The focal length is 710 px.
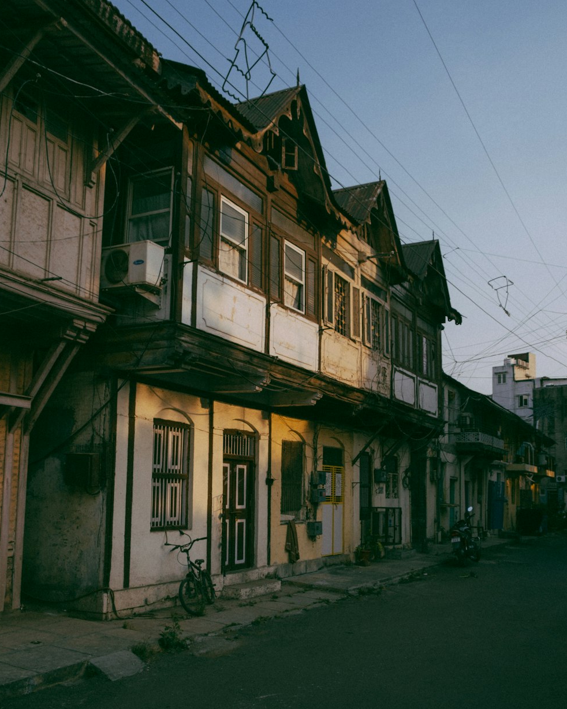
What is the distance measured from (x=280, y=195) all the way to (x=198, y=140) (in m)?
3.17

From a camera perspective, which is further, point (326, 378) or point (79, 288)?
point (326, 378)

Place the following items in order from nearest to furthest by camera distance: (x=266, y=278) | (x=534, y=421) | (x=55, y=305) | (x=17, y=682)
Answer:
1. (x=17, y=682)
2. (x=55, y=305)
3. (x=266, y=278)
4. (x=534, y=421)

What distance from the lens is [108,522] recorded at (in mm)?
10870

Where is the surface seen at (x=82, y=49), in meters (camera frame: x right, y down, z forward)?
(-2.60, -3.95, 9.25)

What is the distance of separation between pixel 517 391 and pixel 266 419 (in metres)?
52.3

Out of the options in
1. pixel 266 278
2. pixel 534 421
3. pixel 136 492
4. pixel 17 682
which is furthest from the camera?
pixel 534 421

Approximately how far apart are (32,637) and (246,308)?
6.37 m

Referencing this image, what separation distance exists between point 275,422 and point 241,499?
6.67 feet

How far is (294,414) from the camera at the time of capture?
1658cm

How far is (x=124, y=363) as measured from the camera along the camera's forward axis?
36.7 ft

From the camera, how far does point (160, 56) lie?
10986 millimetres

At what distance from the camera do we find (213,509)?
1339 cm

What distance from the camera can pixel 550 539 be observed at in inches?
1410

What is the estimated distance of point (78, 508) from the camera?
1117cm

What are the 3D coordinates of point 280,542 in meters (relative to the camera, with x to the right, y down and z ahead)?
(-0.07, 4.10, 15.59)

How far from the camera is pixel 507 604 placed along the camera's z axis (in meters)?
13.1

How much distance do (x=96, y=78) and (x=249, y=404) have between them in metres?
7.11

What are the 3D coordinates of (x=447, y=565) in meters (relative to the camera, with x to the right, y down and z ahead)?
(4.71, 6.04, 20.52)

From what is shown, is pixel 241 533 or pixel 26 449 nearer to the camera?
pixel 26 449

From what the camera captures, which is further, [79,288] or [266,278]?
[266,278]

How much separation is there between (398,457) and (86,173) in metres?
15.5

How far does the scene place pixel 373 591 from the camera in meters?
14.7
